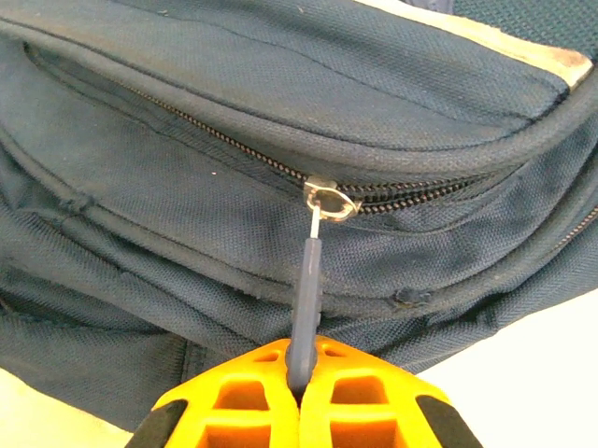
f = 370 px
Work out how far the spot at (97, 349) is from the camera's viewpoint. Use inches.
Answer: 5 inches
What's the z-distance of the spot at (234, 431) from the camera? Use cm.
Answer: 6 centimetres
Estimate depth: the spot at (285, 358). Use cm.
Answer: 8 centimetres
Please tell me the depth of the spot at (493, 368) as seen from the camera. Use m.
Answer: 0.15 metres
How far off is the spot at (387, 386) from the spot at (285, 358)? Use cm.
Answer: 2 centimetres
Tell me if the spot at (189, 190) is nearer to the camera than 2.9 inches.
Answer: No
